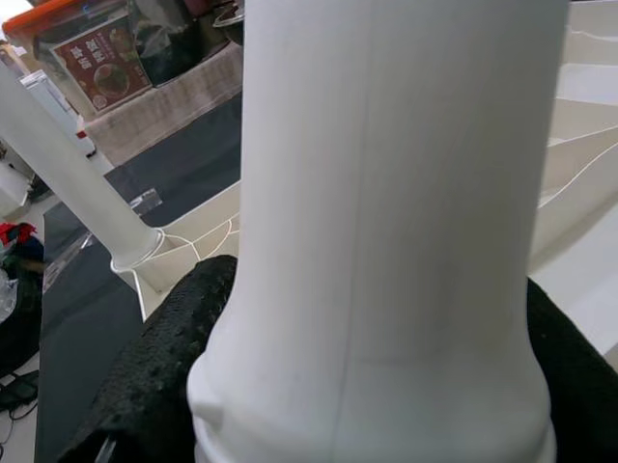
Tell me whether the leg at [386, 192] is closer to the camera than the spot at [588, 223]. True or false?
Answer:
true
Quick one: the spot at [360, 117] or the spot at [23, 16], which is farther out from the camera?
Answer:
The spot at [23, 16], it's more distant.
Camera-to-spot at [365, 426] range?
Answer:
Depth: 5.8 cm.
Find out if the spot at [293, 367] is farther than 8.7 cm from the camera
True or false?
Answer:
false
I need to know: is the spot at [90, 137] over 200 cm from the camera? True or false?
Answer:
false
